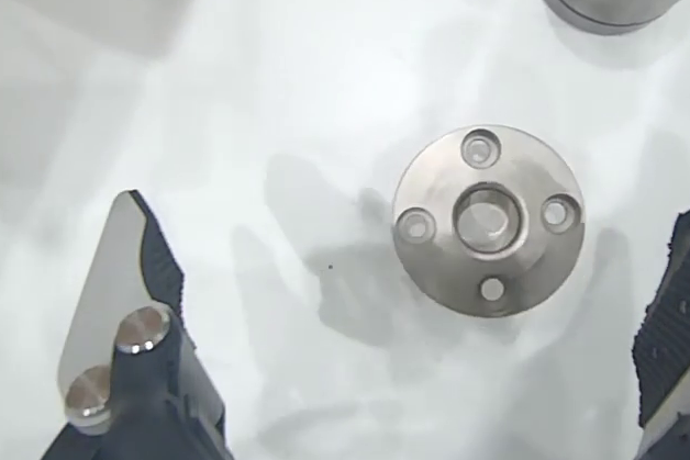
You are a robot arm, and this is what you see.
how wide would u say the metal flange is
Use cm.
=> 5.6 centimetres
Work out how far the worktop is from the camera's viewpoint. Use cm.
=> 18.3 centimetres
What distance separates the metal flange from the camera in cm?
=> 15.7 centimetres
